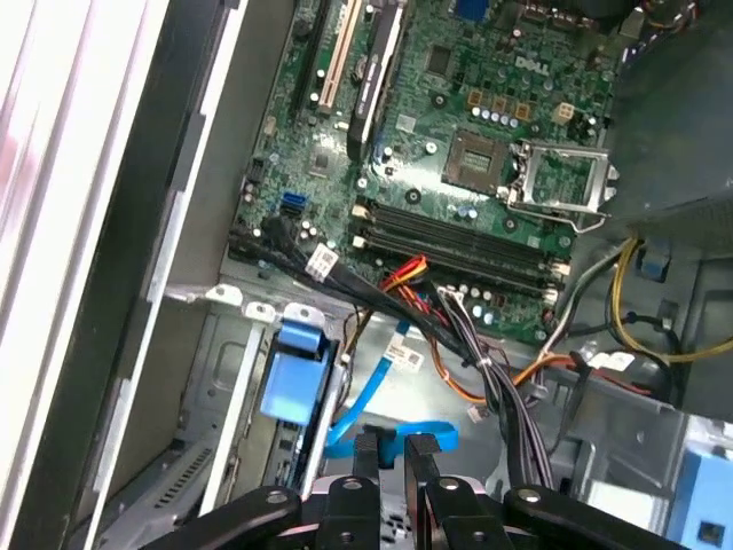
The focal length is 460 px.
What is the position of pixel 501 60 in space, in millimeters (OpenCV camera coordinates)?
(104, -166, 341)

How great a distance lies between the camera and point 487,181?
335 millimetres

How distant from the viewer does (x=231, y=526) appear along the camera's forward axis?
0.096 metres

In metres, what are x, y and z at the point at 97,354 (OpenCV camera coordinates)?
(-0.100, 0.028, 0.170)

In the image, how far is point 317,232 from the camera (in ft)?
1.081

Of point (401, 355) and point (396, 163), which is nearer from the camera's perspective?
point (401, 355)

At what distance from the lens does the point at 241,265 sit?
33.8 cm

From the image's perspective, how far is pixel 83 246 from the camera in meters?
0.343

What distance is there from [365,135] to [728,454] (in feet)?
0.760

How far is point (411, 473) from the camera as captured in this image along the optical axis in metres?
0.133

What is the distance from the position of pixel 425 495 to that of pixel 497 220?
10.10 inches

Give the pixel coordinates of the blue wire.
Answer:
[367, 394]

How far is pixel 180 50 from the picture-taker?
17.3cm

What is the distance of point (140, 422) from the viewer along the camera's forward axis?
0.253 m

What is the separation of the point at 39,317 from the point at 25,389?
0.179ft

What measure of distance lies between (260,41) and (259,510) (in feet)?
0.883

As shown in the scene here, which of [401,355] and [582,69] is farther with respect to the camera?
[582,69]

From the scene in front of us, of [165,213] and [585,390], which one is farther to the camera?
[585,390]
